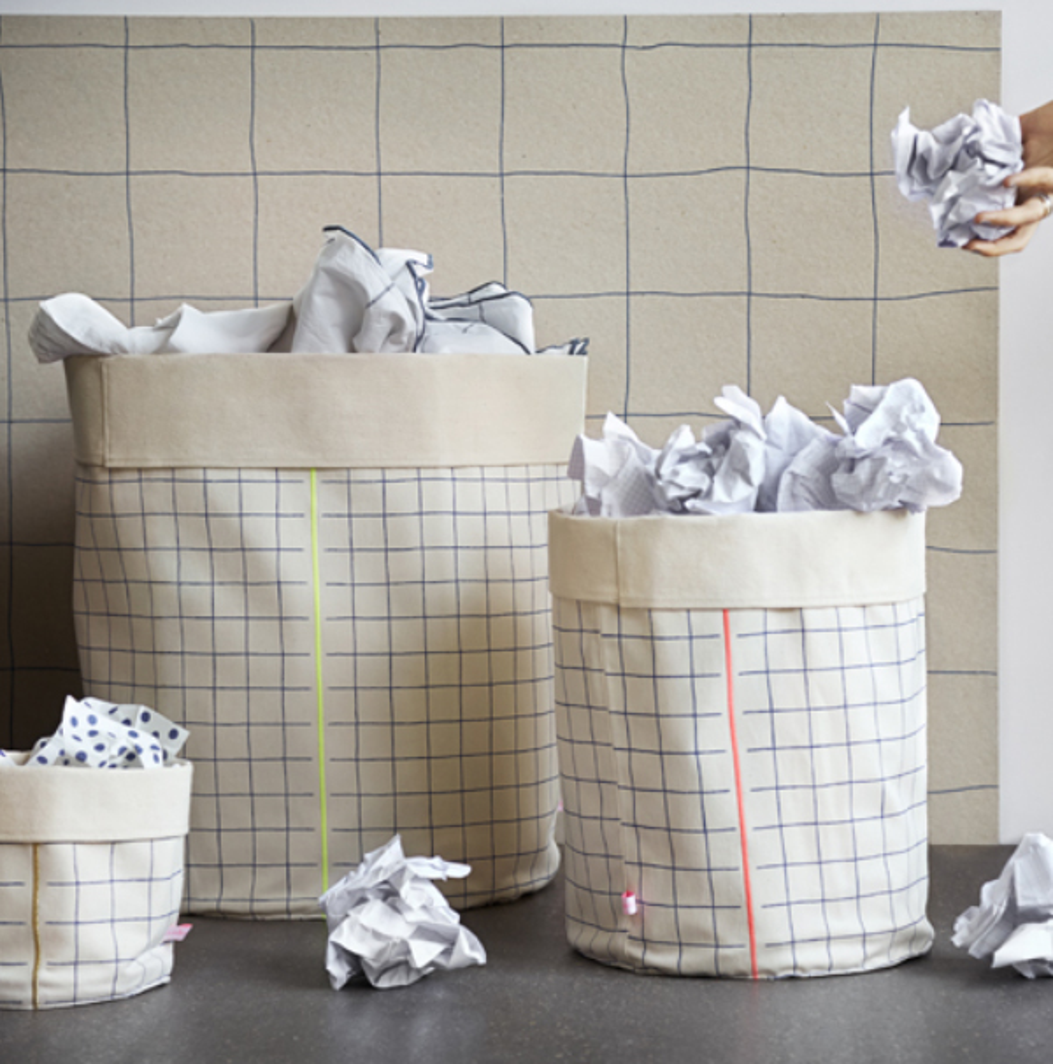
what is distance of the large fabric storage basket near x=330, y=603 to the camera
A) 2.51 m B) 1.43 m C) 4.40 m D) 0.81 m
B
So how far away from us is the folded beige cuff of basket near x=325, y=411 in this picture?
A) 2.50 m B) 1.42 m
B
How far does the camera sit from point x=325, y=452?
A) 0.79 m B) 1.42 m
B
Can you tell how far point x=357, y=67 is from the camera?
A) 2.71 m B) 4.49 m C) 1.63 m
C
